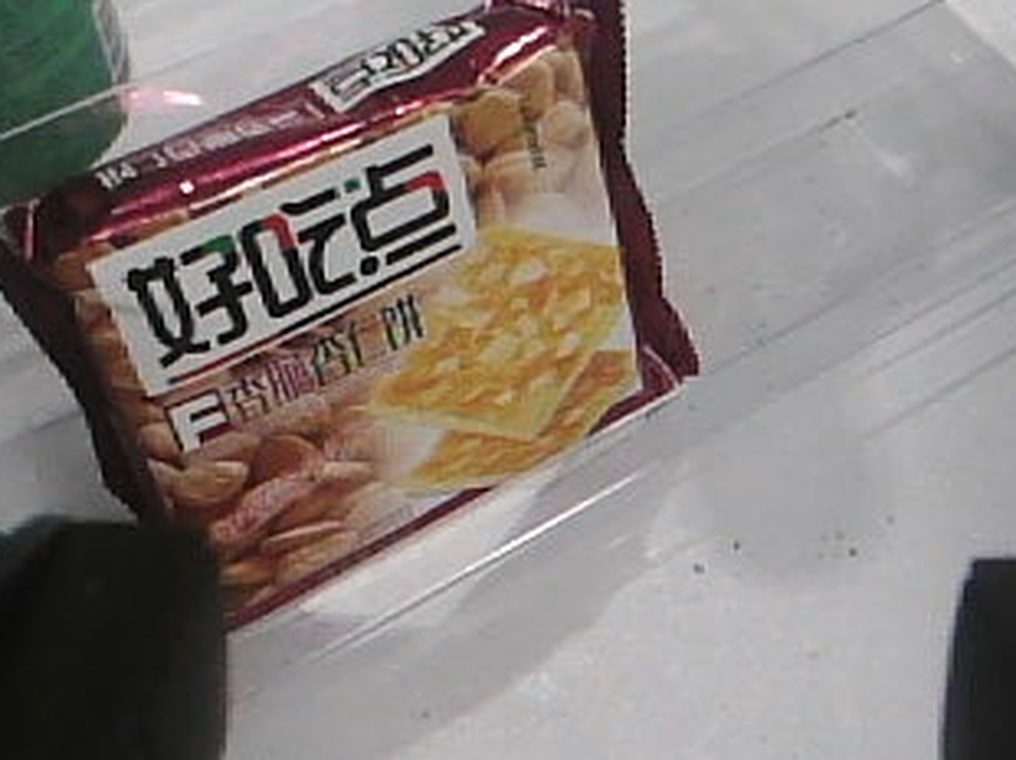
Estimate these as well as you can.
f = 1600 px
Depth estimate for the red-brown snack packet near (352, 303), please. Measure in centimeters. roughly 35.1 cm
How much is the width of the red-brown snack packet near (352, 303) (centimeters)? roughly 13.4 cm
